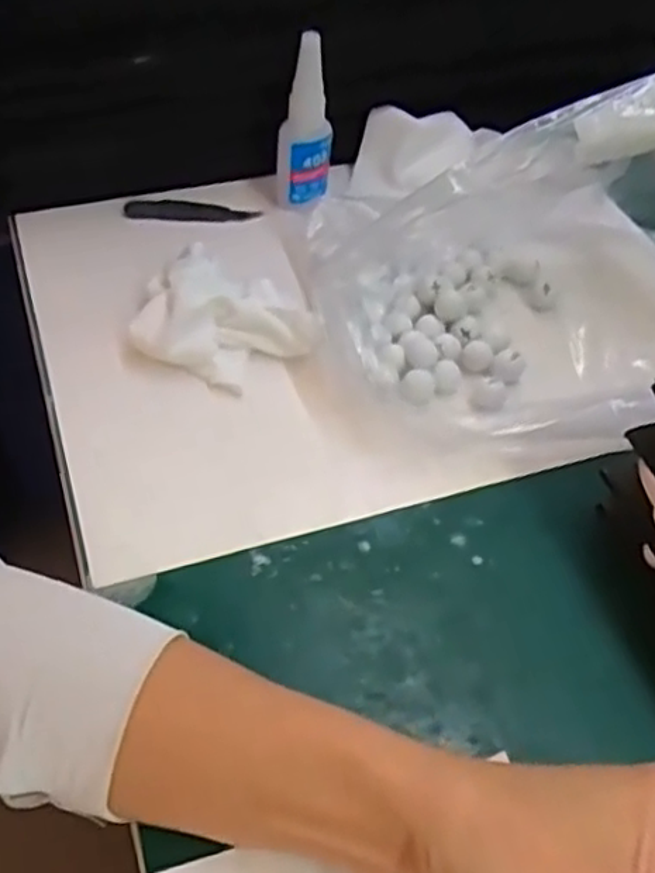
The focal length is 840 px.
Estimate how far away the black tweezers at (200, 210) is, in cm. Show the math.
Edge pixels: (122, 208), (261, 212)
Actual size across the line of sight ≈ 8.5 cm
Size in pixels = sqrt((261 - 122)^2 + (212 - 208)^2) = 139 px
Depth = focal length * actual size / size in pixels = 840 * 8.5 / 139 = 51.4 cm
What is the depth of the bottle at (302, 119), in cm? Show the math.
Edge pixels: (311, 30), (301, 206)
Actual size across the line of sight ≈ 10.3 cm
Size in pixels = sqrt((311 - 301)^2 + (206 - 30)^2) = 176 px
Depth = focal length * actual size / size in pixels = 840 * 10.3 / 176 = 49.2 cm
